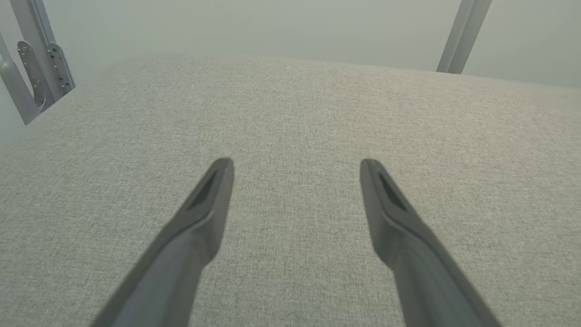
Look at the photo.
pixel [314, 158] camera distance	27.1 cm
larger camera distance pixel [450, 57] or pixel [290, 176]	Pixel [450, 57]
nearer of pixel [440, 44] and pixel [270, 124]	Pixel [270, 124]
depth to pixel [373, 35]	73.0 cm
pixel [200, 45] depth value	75.9 cm
